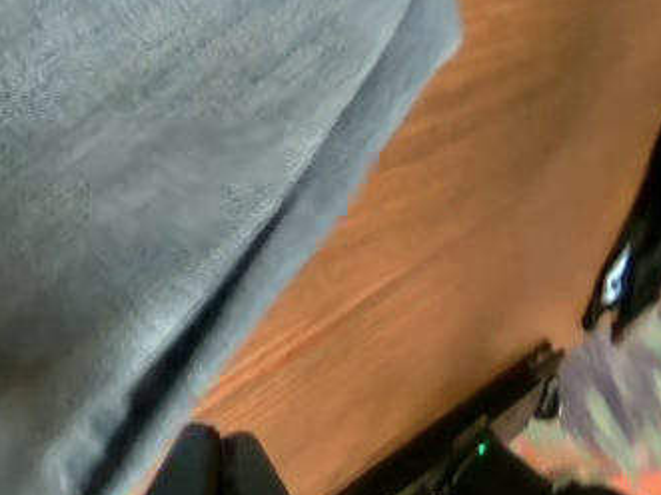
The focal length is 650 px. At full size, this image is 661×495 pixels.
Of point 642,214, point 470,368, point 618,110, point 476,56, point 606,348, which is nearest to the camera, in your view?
point 476,56

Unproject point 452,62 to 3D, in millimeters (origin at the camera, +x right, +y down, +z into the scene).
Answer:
(56, -88, 318)

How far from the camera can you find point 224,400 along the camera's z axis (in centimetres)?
32.9

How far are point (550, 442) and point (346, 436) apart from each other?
892 mm

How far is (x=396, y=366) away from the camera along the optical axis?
17.70 inches

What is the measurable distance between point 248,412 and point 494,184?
0.657 feet

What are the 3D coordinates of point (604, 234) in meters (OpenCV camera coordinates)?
(0.233, -0.012, 0.608)

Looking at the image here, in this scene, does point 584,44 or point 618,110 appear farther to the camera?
point 618,110

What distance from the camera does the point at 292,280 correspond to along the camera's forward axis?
31.6cm

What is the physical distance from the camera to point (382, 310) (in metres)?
0.40

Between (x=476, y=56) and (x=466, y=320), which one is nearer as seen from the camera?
(x=476, y=56)

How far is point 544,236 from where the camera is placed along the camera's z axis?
0.51 metres

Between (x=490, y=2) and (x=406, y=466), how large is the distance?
1.138 ft

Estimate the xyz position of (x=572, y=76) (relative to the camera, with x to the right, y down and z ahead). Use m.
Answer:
(0.142, -0.103, 0.413)

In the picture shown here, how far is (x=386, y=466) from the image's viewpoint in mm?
515

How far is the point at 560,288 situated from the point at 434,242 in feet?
0.81

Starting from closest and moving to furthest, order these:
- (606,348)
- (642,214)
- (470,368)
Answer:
(470,368), (642,214), (606,348)

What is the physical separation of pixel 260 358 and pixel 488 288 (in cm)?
21.8

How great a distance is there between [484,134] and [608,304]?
37.1 centimetres

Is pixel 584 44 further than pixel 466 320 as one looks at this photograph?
No

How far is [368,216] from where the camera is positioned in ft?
1.10

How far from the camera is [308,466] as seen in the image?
0.44 m

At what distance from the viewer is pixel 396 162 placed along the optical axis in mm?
328
